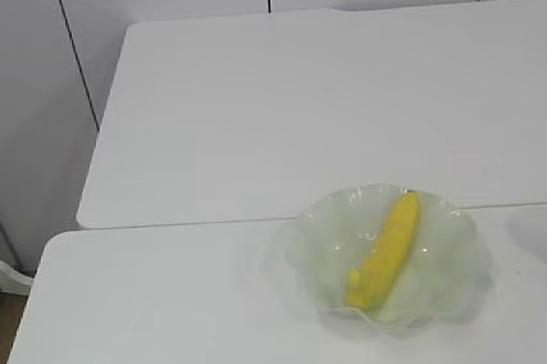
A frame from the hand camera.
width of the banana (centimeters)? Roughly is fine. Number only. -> 4
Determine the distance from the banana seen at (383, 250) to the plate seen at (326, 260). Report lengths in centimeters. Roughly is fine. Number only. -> 7
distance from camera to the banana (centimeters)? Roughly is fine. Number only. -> 70
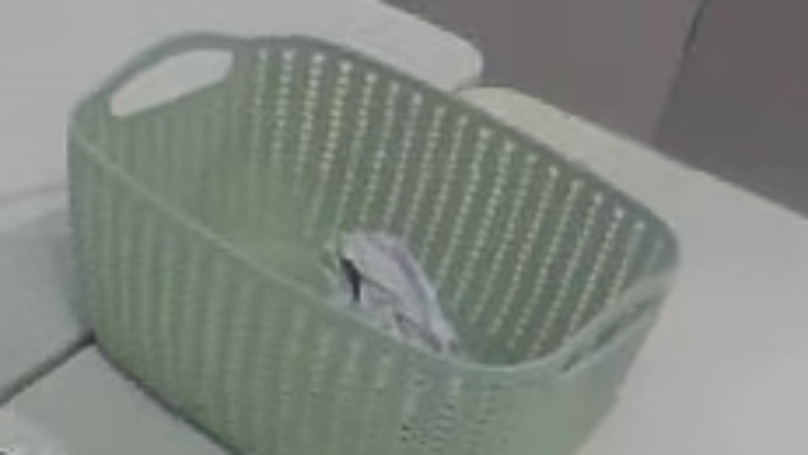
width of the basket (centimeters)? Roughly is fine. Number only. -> 22
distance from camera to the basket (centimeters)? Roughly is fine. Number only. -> 55
